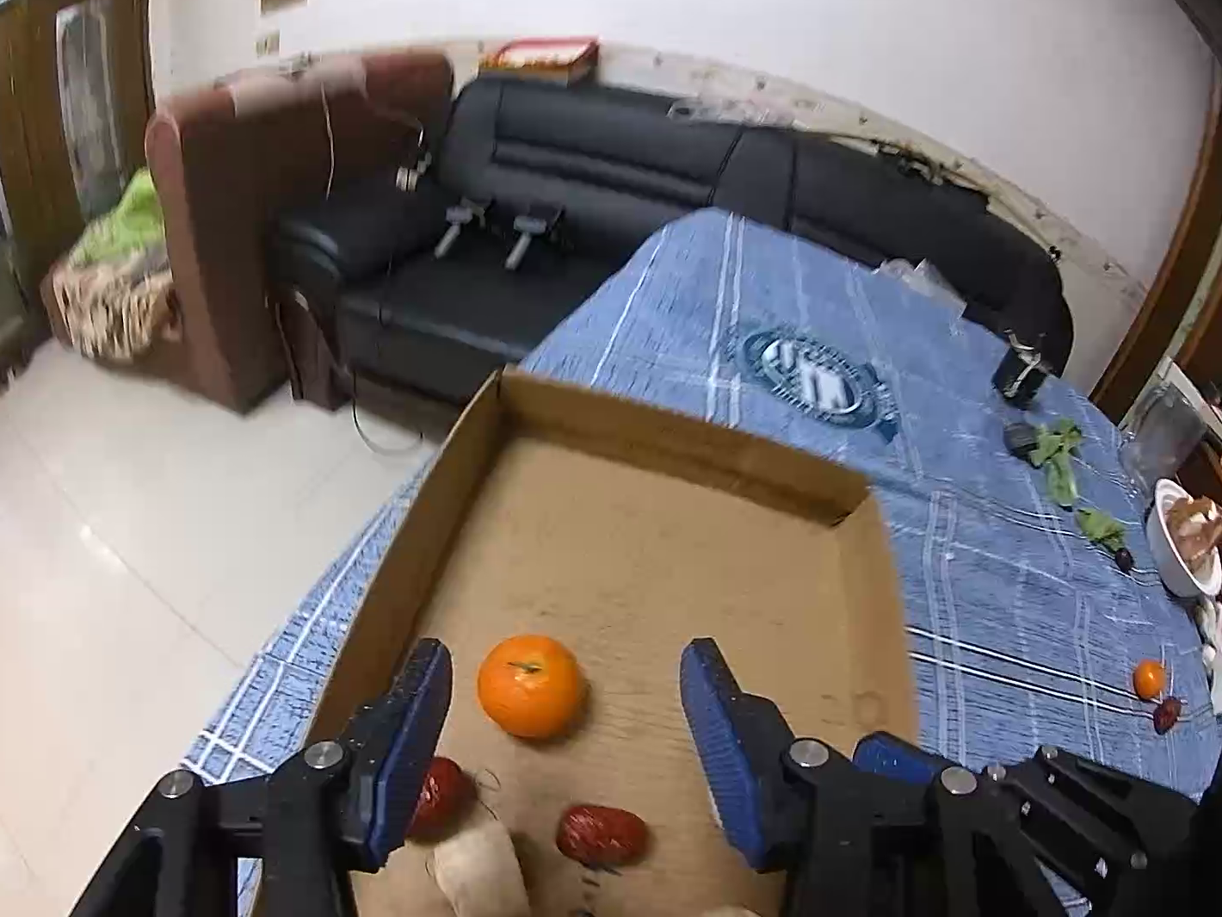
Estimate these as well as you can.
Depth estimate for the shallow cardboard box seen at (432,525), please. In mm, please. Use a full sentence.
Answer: From the lens, the shallow cardboard box seen at (432,525) is about 208 mm away.
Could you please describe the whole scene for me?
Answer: A shallow, open cardboard box sits on a table covered with a blue patterned cloth, with an orange fruit and some wrinkled red items inside. More small items, including green leaves and a white bowl, are on the right side of the table. A black sofa stands against a pale wall in the background.
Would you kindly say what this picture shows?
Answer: It shows a room with a sofa and a cloth-covered table, seen from above a gripper reaching over a cardboard box with fruit in it.
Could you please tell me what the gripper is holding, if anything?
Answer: The gripper's jaws are open and it does not appear to be holding anything.
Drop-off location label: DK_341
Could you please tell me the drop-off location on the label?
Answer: DK_341
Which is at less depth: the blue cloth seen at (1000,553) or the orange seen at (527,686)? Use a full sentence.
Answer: Between the blue cloth seen at (1000,553) and the orange seen at (527,686), the lens is nearest to the orange.
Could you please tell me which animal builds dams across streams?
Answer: The beaver
